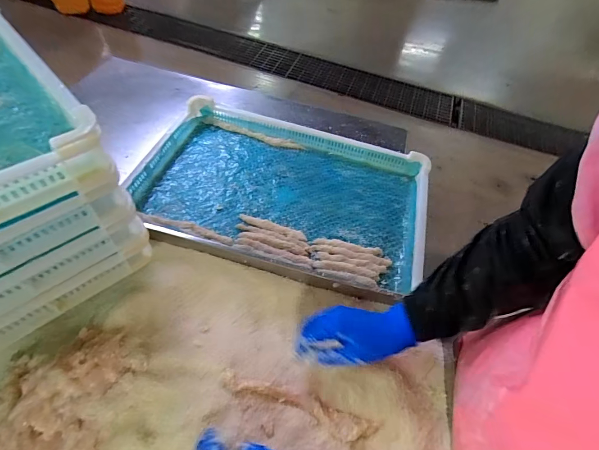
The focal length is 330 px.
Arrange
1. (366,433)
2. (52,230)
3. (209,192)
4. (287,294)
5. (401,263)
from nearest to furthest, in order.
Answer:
1. (52,230)
2. (366,433)
3. (287,294)
4. (401,263)
5. (209,192)

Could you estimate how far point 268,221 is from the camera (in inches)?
25.58

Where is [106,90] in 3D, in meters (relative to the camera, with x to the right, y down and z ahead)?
(-0.531, -0.371, 0.900)

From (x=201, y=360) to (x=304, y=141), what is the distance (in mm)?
538

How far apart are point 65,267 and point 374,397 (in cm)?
44.1

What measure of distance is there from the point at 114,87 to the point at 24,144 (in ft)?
2.195

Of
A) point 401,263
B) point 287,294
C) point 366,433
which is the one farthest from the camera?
point 401,263

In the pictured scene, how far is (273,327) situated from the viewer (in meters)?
0.533

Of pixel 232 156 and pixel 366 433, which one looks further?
pixel 232 156

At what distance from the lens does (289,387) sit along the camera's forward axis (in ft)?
1.531

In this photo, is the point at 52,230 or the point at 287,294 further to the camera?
the point at 287,294

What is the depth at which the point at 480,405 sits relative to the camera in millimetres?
275

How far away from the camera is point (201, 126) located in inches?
31.87

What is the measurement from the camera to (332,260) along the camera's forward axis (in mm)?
610

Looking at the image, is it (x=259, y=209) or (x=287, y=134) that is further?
(x=287, y=134)

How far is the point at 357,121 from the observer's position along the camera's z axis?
0.923 m

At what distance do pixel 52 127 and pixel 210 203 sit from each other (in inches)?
12.54

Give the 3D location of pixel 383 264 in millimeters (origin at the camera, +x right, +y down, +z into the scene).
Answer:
(160, 74, 622)

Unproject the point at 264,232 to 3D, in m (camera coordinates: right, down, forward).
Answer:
(-0.068, 0.014, 0.630)

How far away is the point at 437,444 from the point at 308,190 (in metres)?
0.495

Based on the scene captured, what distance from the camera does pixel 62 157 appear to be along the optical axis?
0.308m

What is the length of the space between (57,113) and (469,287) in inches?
20.90

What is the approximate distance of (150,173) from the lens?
2.262ft
